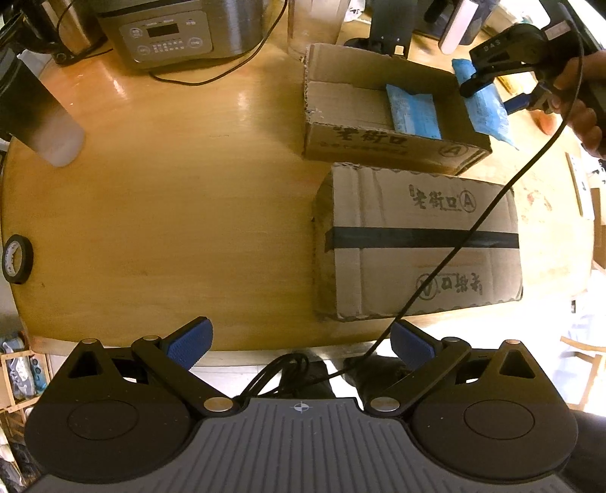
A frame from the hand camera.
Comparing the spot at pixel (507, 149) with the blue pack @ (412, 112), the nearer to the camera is the blue pack @ (412, 112).
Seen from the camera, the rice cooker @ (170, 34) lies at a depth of 226 mm.
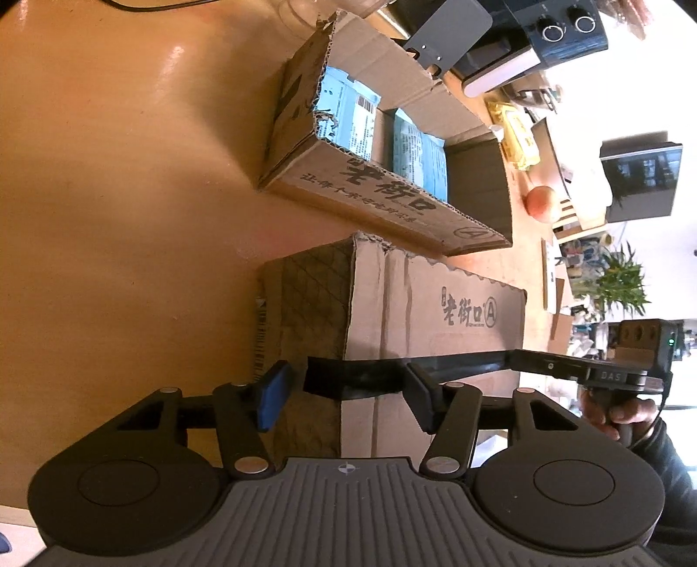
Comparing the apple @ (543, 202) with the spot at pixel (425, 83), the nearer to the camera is the spot at pixel (425, 83).
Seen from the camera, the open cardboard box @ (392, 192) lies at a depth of 198 mm.
